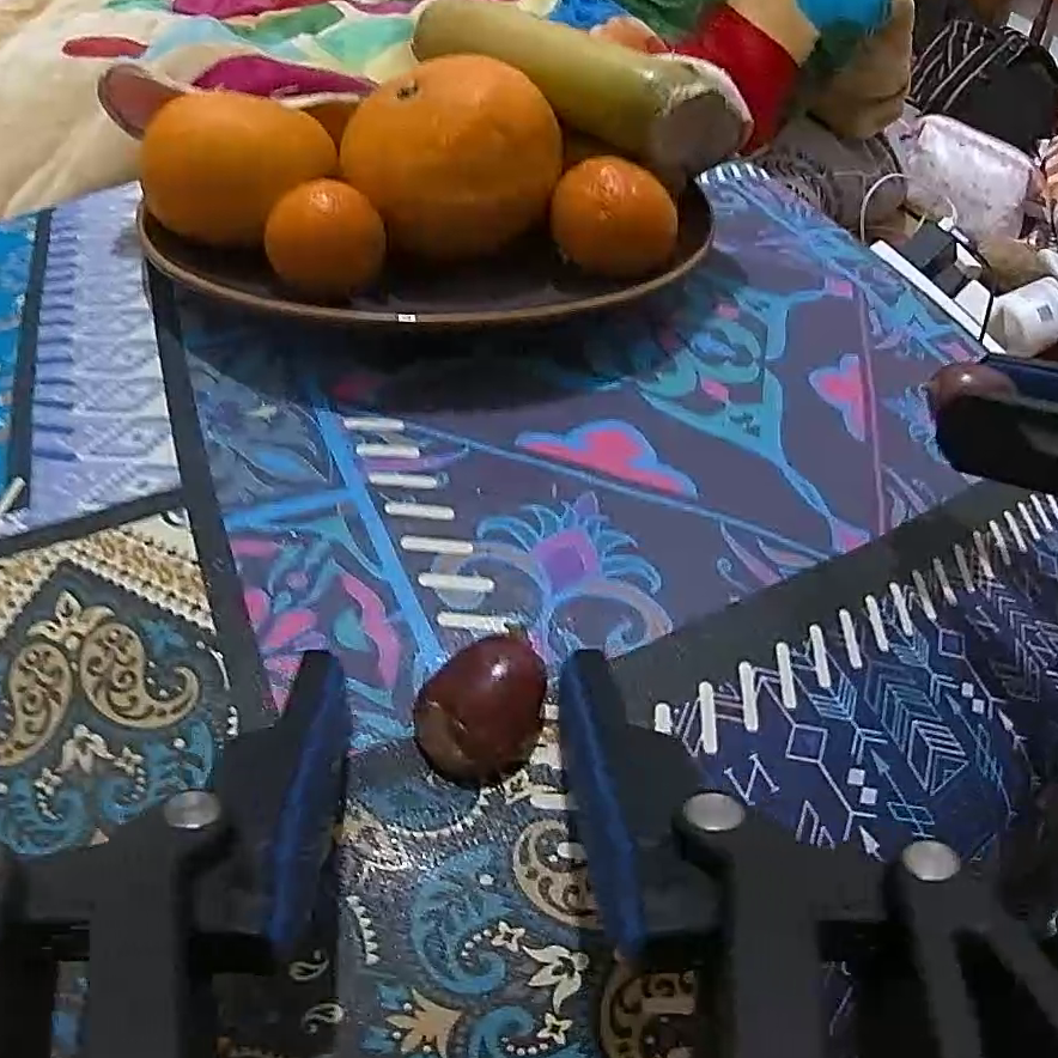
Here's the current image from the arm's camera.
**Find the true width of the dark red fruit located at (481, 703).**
Around 2.5 cm across.

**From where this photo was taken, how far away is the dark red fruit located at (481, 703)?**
Its depth is about 11.7 cm.

